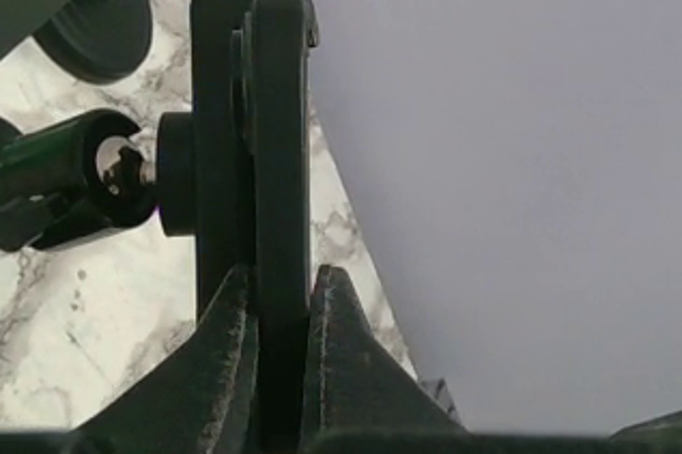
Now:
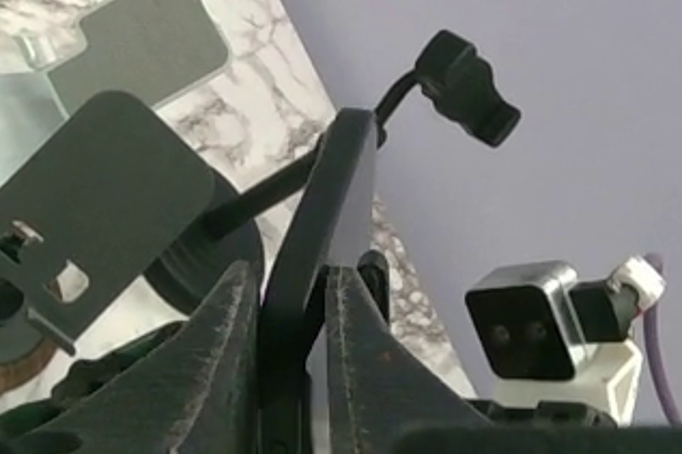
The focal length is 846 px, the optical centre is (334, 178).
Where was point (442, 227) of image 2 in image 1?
[323, 12]
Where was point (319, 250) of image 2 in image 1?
moved
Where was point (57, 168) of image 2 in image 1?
out of view
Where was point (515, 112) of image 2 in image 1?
out of view
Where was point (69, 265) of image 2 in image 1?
out of view
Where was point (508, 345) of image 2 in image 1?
moved
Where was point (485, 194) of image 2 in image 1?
out of view
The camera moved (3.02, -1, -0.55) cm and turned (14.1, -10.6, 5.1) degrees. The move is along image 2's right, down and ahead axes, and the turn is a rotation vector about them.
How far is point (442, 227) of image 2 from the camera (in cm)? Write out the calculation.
In image 1: (323, 12)
Lens distortion: small
Corrected for the turn = (323, 12) rotated by (-14.1, 10.6, -5.1) degrees = (475, 216)
Disparity in x = 475 - 442 = 33 px
Pixels from centre = 475 - 334 = 141 px
Depth = (focal length · move right - pixels from centre · move ahead) / disparity = (846 · 3.02 - 141 · (-0.55)) / 33 = (2554.92 - (-77.55)) / 33 = 2632.47 / 33 = 79.8 cm
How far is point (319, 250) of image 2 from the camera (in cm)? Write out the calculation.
In image 1: it moved, so can't triangulate
Depth by eye ≈ 14.3 cm
